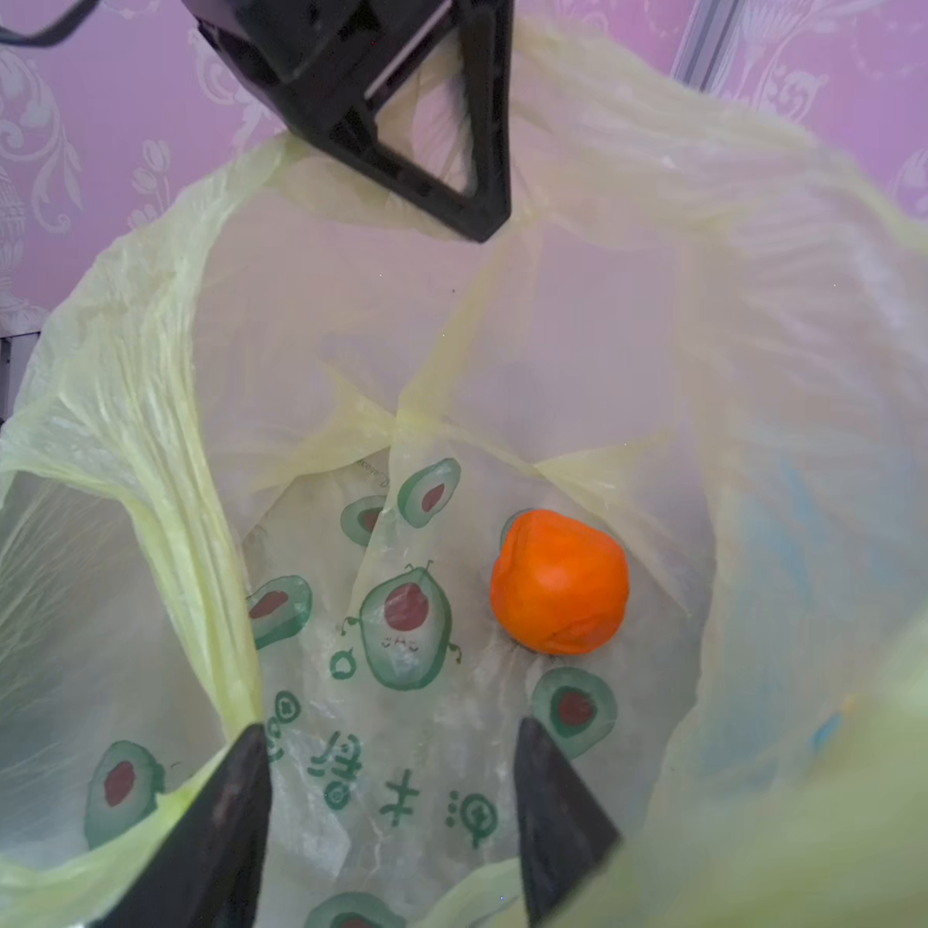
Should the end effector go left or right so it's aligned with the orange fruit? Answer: Right.
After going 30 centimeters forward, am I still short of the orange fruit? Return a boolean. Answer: False
